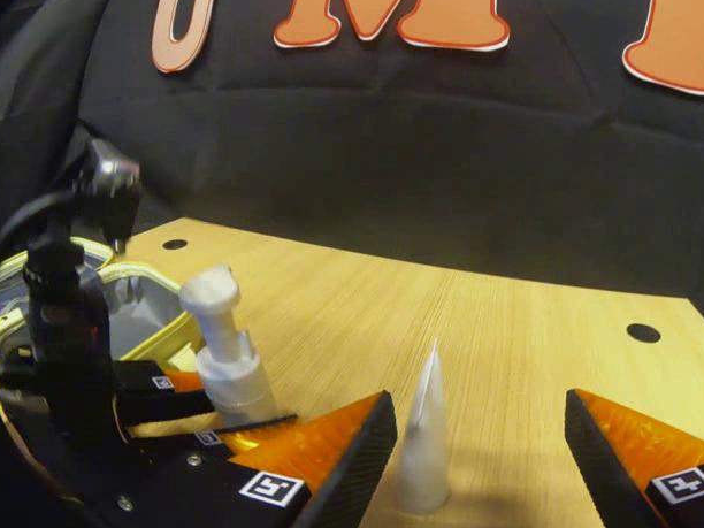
Is the distance from the camera to the surface at (227, 315) smaller than the distance from the camera to the surface at (618, 223)? -> yes
Is the distance from the camera to the surface at (427, 217) smaller than the distance from the camera to the surface at (494, 515)? -> no
Say the depth of the surface at (360, 134). In cm, please. -> 52.2 cm
I need the actual distance from the surface at (405, 170) to the surface at (494, 515), not the on-screen one. In cm, please. -> 49.7 cm
From the camera, how far is the surface at (405, 170) (cm)? -> 52.8 cm
